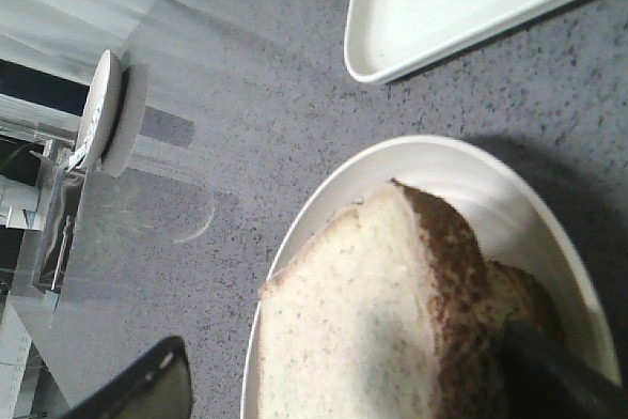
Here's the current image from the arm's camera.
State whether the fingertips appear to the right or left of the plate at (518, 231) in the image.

Left.

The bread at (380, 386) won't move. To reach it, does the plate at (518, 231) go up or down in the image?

Down.

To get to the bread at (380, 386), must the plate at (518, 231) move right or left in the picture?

Left.

